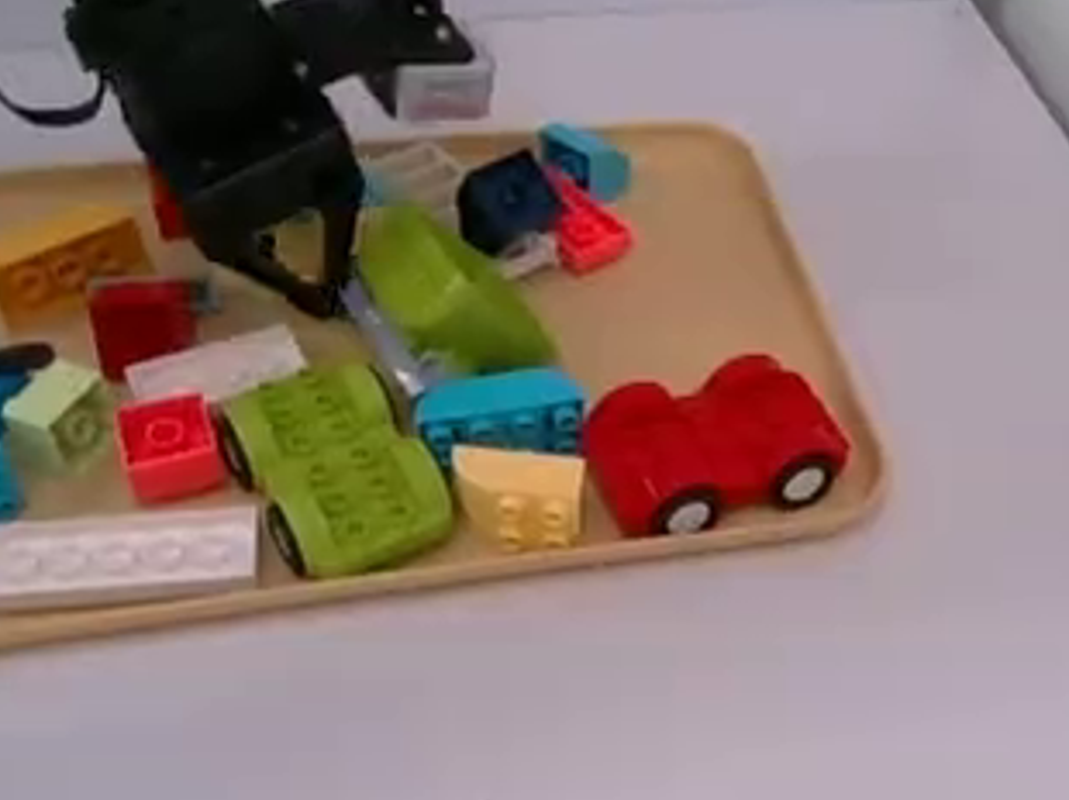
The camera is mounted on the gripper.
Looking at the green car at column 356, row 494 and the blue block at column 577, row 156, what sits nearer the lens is the green car.
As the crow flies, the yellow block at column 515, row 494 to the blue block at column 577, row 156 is 21.4 centimeters.
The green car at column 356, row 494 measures 5.4 centimeters across.
